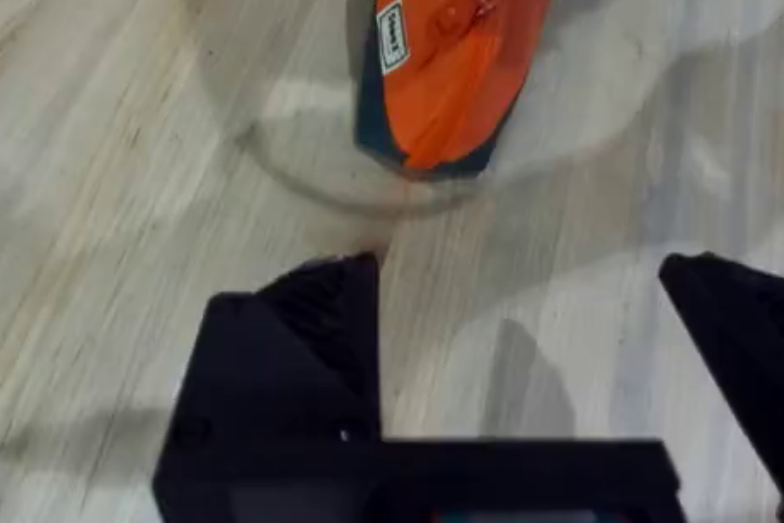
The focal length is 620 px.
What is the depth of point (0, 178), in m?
0.30
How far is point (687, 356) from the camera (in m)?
0.35
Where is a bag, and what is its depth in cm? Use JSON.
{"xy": [450, 55], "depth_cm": 29.3}
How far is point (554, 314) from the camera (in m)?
0.34
